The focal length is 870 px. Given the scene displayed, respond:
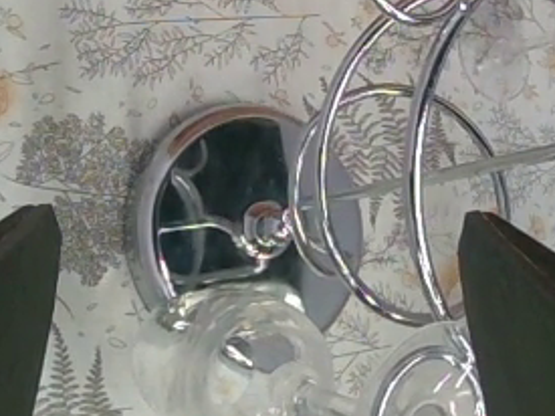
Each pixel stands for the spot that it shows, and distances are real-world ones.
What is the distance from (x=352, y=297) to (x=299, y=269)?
0.054 m

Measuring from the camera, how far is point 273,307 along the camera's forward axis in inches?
19.02

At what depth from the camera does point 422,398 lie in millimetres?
564

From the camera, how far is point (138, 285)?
0.470 metres

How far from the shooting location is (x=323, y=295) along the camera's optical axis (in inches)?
20.21

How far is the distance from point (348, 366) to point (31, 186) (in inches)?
8.66

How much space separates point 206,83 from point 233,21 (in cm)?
4.4

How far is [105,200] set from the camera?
1.529 ft

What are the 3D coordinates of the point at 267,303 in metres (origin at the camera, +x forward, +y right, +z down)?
(0.481, -0.006, 0.051)

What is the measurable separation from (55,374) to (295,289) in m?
0.140

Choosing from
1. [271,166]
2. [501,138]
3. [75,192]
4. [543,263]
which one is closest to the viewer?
[543,263]

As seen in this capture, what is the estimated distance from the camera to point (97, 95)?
18.45 inches

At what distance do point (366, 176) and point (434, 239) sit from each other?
6.7 centimetres

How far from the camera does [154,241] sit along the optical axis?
1.517ft

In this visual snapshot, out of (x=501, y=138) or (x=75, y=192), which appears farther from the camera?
(x=501, y=138)

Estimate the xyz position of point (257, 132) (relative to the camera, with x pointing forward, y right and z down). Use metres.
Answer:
(0.497, -0.012, -0.044)

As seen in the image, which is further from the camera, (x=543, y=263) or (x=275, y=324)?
(x=275, y=324)

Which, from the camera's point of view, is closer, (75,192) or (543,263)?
(543,263)

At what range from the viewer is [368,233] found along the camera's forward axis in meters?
0.555

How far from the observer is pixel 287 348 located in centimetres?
48.7

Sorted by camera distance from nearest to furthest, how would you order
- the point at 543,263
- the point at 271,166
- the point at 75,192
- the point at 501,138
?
the point at 543,263
the point at 75,192
the point at 271,166
the point at 501,138

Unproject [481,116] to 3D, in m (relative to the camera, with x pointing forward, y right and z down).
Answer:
(0.617, 0.145, -0.066)
